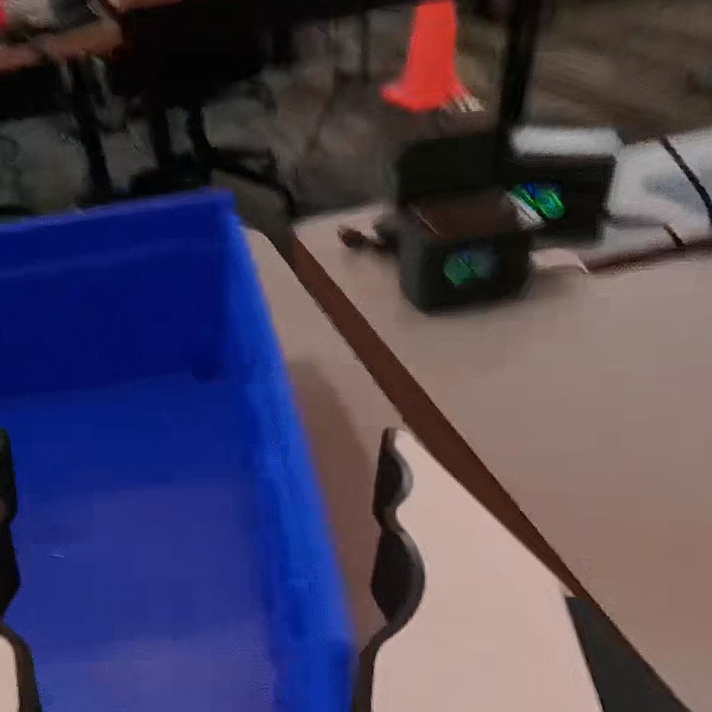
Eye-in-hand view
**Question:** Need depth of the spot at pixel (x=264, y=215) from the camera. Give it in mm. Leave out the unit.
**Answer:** 2454

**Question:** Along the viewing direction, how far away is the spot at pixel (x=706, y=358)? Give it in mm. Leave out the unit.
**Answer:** 437

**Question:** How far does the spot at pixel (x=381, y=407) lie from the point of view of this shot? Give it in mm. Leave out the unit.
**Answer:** 386

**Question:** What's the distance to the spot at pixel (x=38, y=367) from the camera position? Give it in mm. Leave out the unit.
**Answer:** 380

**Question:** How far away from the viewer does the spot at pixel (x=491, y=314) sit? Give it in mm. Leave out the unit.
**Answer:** 477

